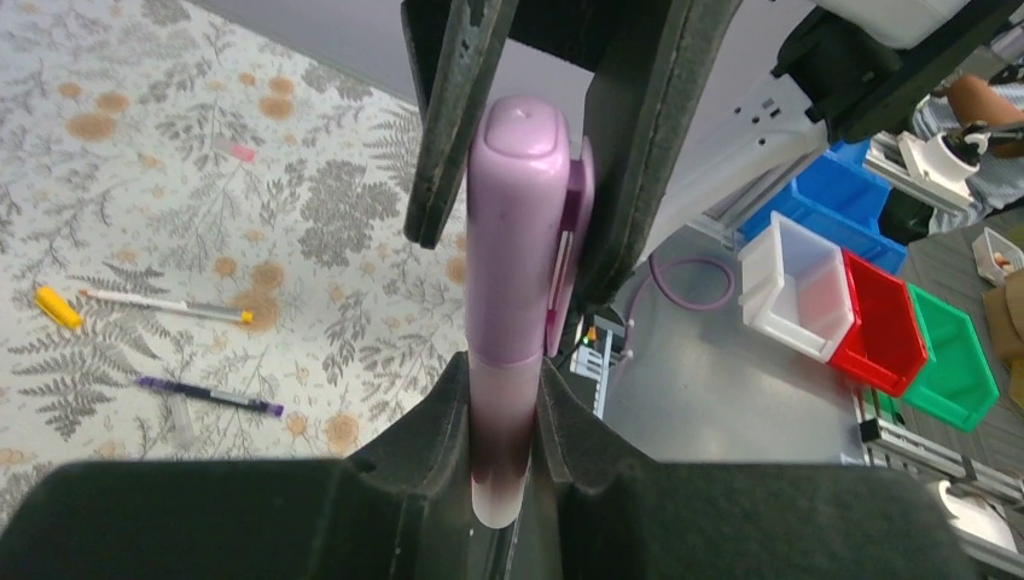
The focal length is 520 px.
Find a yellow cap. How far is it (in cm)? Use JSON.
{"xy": [51, 302], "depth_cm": 41.8}
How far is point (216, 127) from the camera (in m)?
0.576
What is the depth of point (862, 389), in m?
0.739
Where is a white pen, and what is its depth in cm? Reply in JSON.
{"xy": [208, 311], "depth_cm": 46.1}
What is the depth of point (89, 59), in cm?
56.3
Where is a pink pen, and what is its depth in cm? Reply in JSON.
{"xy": [528, 184], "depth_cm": 7.1}
